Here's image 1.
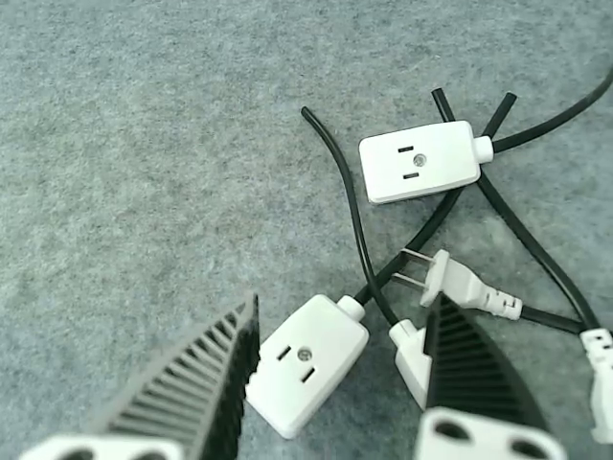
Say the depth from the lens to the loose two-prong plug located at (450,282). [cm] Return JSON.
{"estimate_cm": 17.8}
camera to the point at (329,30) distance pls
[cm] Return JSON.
{"estimate_cm": 26.5}
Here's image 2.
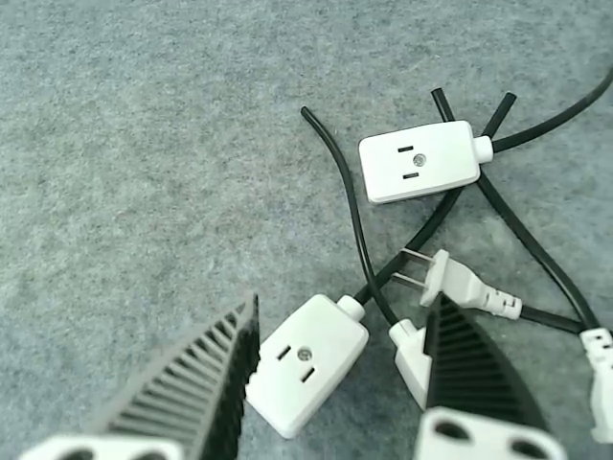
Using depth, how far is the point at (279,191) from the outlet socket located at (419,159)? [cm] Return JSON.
{"estimate_cm": 7.0}
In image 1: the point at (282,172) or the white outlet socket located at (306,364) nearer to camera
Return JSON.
{"estimate": "white outlet socket located at (306,364)"}
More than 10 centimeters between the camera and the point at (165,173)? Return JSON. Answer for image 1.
{"estimate": true}
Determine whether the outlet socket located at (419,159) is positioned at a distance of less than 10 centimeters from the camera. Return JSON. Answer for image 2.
{"estimate": false}
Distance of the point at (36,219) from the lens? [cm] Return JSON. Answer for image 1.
{"estimate_cm": 22.7}
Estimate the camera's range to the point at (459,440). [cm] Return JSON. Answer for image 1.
{"estimate_cm": 7.6}
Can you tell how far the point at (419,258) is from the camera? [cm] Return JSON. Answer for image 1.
{"estimate_cm": 18.9}
